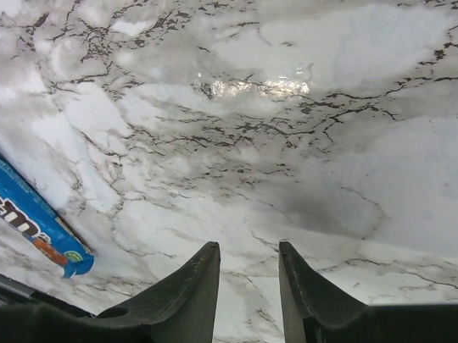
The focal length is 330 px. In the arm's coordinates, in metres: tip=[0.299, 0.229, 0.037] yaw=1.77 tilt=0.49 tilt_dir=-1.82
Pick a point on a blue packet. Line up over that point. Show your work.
Blue packet: pixel (13, 199)
Going straight down, the gripper lands at: (268, 219)
Gap right in the picture ≈ -0.192 m
Gap up in the picture ≈ -0.034 m (measured parallel to the ground, though from here the point appears above the landing spot)
Picture right, in the arm's axes = (cos(yaw), sin(yaw)) = (cos(1.77), sin(1.77)) = (-0.198, 0.980)
Picture up, in the arm's axes = (-sin(yaw), cos(yaw)) = (-0.980, -0.198)
Move = gap right × picture right + gap up × picture up = -0.192 × (-0.198, 0.980) + (-0.034) × (-0.980, -0.198) = (0.071, -0.181) m
Target = tip + move = (0.299, 0.229) + (0.071, -0.181) = (0.370, 0.048) m
Distance to move = √(0.071² + (-0.181)²) = 0.194 m
Lined up already (within 0.02 m)? 0.194 ≥ 0.02, so no
